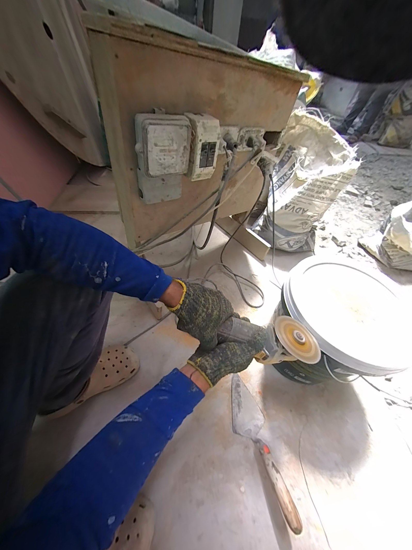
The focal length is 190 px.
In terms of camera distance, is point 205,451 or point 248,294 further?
point 248,294

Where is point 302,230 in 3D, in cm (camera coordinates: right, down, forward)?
(47.8, -22.1, 94.4)

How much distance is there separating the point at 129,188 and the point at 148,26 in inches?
11.37

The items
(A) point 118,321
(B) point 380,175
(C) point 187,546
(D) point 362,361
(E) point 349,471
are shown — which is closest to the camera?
(D) point 362,361

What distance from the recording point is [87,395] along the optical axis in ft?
1.77

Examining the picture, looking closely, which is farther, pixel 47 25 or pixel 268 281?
pixel 47 25

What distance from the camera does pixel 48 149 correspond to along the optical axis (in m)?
1.08

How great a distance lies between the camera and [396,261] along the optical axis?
1073 millimetres

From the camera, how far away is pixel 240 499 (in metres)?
0.47

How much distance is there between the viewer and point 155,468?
0.49m

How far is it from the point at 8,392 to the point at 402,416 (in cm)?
102.3

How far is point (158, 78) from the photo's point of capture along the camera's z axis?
38.8cm

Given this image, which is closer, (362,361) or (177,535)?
(362,361)

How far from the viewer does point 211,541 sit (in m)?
0.43

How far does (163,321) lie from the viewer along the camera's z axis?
2.435ft

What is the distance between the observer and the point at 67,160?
119.3cm

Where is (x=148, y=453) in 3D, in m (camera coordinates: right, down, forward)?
(-0.084, 0.258, 0.278)

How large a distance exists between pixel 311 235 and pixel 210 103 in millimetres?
847

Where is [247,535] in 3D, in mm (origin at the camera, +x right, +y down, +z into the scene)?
(93, 584, 430)

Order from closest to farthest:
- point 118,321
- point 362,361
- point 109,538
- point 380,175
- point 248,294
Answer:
point 109,538, point 362,361, point 118,321, point 248,294, point 380,175

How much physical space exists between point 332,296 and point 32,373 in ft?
2.09

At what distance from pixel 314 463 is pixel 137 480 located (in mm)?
515

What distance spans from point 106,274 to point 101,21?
1.378 ft
